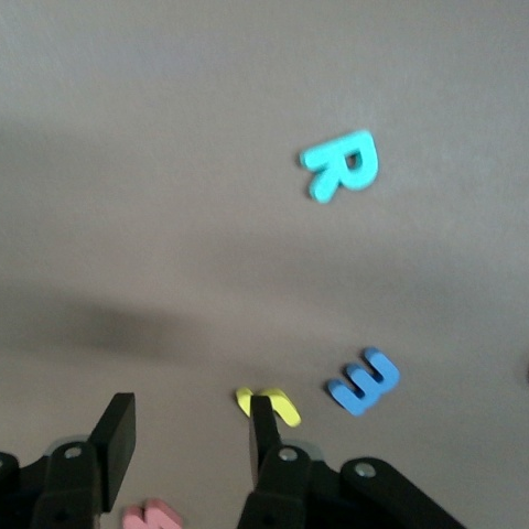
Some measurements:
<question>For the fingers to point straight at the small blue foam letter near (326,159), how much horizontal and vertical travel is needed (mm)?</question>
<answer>61 mm to the right / 110 mm up</answer>
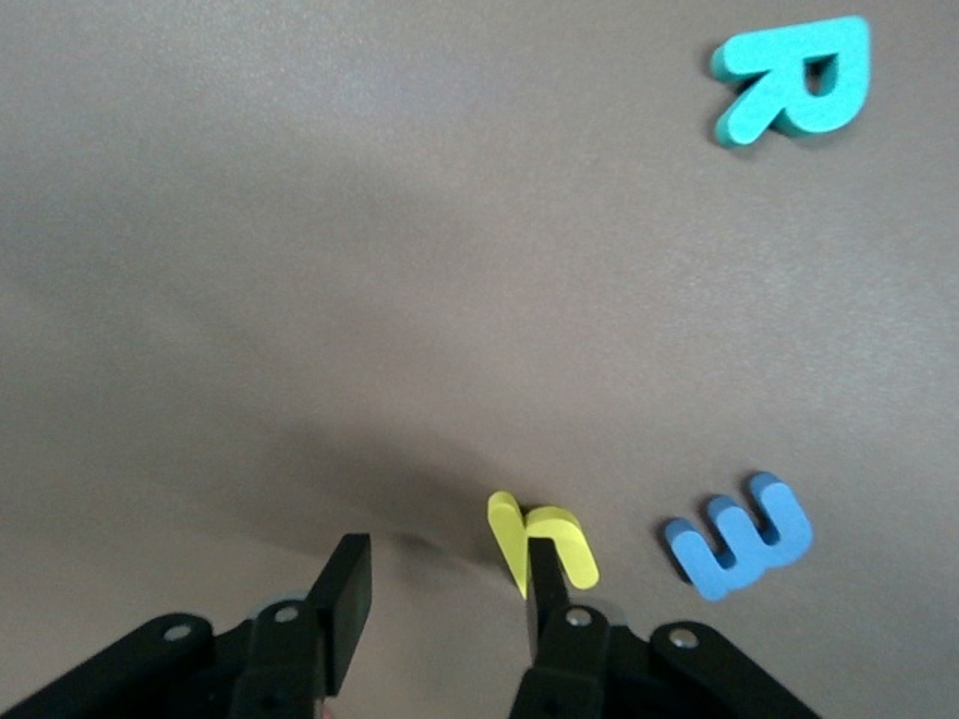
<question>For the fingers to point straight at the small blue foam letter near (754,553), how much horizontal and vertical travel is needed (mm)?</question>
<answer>86 mm to the right / 10 mm up</answer>
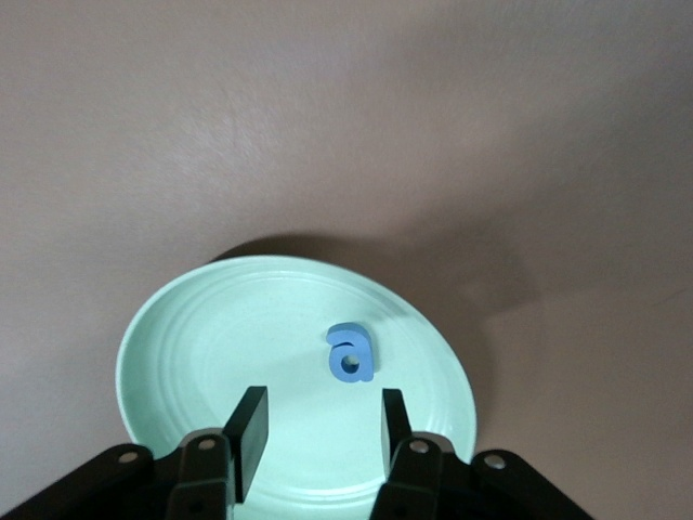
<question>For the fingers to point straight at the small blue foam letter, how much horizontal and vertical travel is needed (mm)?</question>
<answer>10 mm to the right / 17 mm up</answer>
